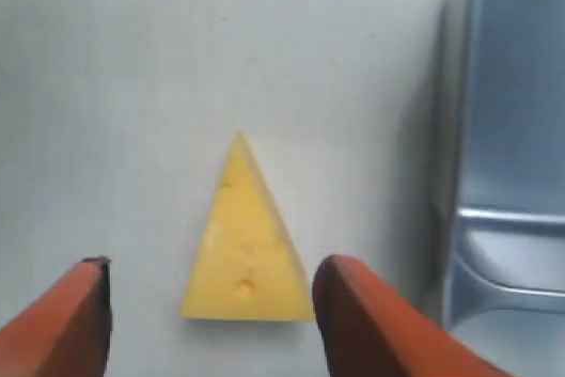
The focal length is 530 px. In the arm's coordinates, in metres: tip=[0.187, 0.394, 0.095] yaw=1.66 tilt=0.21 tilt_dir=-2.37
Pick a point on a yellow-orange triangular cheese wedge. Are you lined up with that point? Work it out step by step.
Yellow-orange triangular cheese wedge: at (240, 253)
Going straight down, the gripper lands at: (244, 202)
Gap right in the picture ≈ -0.001 m
Gap up in the picture ≈ -0.019 m
Picture right, in the arm's axes = (cos(yaw), sin(yaw)) = (cos(1.66), sin(1.66)) = (-0.089, 0.996)
Picture up, in the arm's axes = (-sin(yaw), cos(yaw)) = (-0.996, -0.089)
Move = gap right * picture right + gap up * picture up = -0.001 * (-0.089, 0.996) + (-0.019) * (-0.996, -0.089) = (0.019, 0.001) m
New position = tip + move = (0.187, 0.394) + (0.019, 0.001) = (0.206, 0.395) m
Length of the move = sqrt(0.019^2 + 0.001^2) = 0.019 m
Lined up (within 0.02 m)? 0.019 < 0.02, so yes
